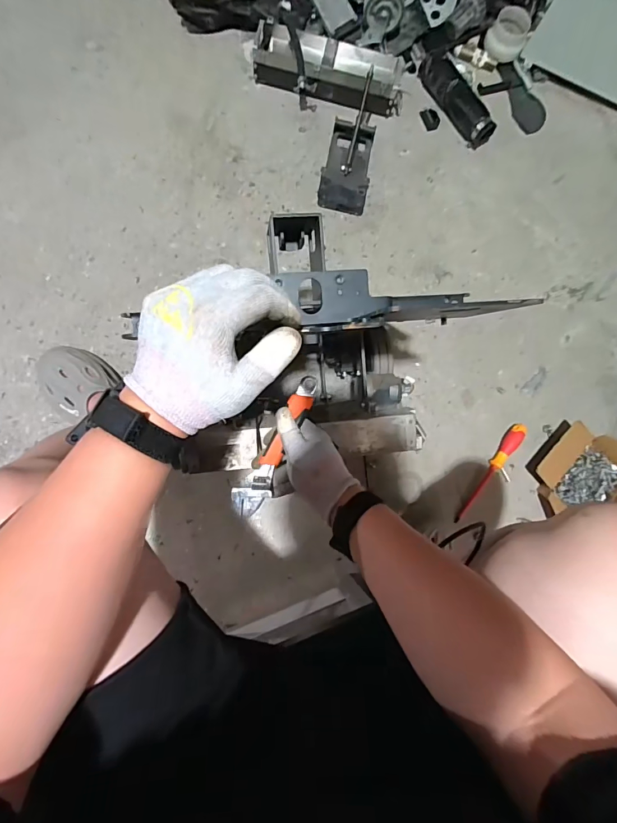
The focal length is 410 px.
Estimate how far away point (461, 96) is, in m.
0.957
